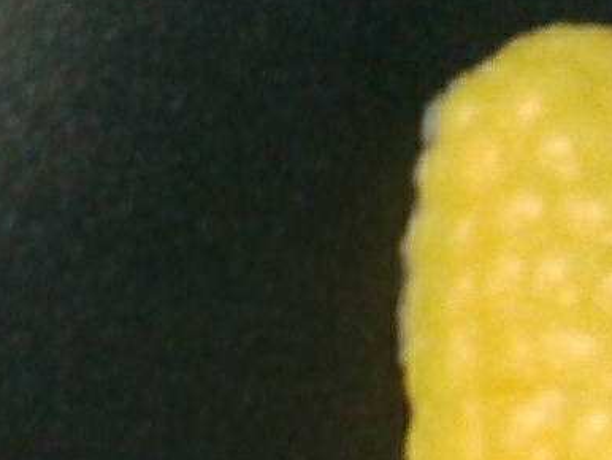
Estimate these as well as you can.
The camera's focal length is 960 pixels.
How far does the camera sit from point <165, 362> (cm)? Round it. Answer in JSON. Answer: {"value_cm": 8}
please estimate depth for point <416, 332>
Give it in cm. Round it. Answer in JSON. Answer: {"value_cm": 6}
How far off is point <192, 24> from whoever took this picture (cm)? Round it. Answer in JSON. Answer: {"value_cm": 8}
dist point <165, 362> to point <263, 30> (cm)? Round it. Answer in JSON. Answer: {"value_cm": 3}
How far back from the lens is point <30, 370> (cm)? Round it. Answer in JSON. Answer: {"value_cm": 8}
